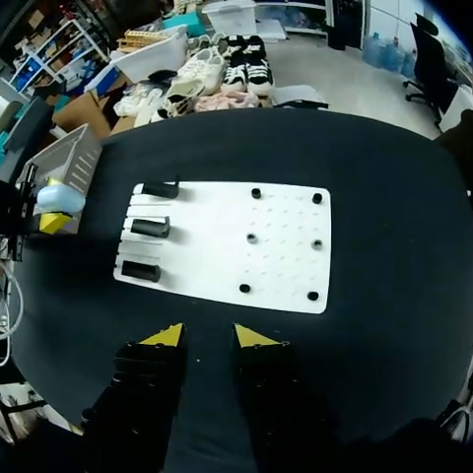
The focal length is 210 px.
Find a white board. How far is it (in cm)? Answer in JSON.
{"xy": [208, 256], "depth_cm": 26.3}
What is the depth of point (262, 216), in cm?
25.5
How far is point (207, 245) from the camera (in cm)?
26.6
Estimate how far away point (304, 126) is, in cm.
27.6
